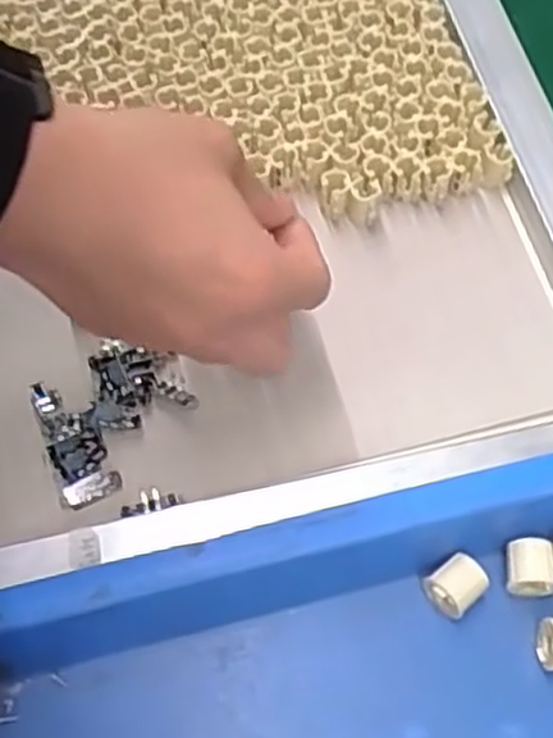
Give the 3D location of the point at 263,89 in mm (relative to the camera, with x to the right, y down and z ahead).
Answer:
(-7, -141, 464)

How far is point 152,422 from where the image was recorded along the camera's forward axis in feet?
1.312

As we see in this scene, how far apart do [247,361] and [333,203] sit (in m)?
0.127

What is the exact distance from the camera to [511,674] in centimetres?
35.0

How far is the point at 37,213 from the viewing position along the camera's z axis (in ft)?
0.891

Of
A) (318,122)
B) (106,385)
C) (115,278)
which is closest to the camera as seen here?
(115,278)

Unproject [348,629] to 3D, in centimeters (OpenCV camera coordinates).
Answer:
(2.9, 10.4, 35.5)

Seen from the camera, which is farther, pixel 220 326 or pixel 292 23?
pixel 292 23

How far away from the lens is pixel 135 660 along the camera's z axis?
0.349 meters

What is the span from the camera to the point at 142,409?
400 millimetres

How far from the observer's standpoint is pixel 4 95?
25.5 cm

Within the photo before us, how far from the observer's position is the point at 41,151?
0.871 ft

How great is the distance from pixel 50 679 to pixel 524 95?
35.5cm

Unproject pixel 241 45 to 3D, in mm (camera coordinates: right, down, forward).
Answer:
(-19, -168, 479)

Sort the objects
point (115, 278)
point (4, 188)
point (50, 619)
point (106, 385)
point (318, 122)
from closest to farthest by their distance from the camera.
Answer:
1. point (4, 188)
2. point (115, 278)
3. point (50, 619)
4. point (106, 385)
5. point (318, 122)

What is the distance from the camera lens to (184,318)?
31.5 cm

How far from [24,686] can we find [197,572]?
0.085 m

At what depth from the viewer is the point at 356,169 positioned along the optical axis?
0.443 metres

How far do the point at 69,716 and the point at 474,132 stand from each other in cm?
32.7

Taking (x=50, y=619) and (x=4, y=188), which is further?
(x=50, y=619)

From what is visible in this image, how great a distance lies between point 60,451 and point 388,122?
228 millimetres

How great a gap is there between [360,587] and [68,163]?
201 millimetres
